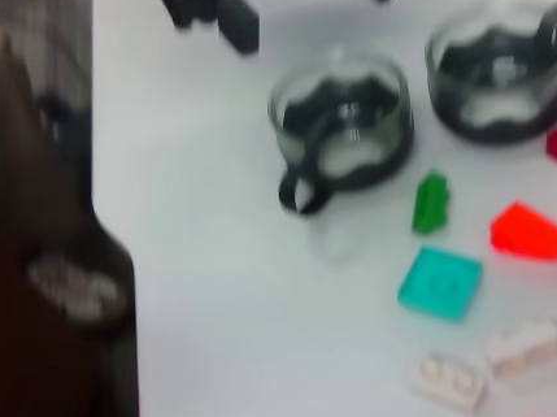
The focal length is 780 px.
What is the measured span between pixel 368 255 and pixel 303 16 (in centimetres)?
22.1

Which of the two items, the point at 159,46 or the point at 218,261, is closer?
the point at 218,261

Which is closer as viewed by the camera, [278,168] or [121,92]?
[278,168]

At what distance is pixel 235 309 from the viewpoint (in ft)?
1.35

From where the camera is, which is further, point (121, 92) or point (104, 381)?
point (104, 381)

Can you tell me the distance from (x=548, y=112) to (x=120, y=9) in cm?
35.7

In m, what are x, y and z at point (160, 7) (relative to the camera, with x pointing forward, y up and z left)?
(0.616, 0.154, 0.090)

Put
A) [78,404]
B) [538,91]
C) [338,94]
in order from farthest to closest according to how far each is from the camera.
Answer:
[78,404] → [338,94] → [538,91]

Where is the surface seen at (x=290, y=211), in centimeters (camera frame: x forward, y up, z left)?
(42.1, -0.1, -0.6)

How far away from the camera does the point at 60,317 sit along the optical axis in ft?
3.88

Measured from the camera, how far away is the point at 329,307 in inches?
15.65

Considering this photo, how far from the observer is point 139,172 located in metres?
0.50

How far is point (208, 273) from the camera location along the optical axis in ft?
1.42

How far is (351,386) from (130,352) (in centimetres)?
99.4

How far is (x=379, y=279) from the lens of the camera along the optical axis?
0.40 metres

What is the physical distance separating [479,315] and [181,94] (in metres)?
0.27

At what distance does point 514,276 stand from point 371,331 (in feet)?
0.25

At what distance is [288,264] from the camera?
422mm

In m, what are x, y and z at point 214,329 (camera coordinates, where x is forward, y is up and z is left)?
(0.407, -0.063, 0.033)

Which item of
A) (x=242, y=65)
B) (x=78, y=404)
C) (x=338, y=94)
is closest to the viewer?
(x=338, y=94)

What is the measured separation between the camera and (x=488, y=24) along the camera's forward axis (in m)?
0.45

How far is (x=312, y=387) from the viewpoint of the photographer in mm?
371

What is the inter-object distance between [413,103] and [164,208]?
6.42 inches
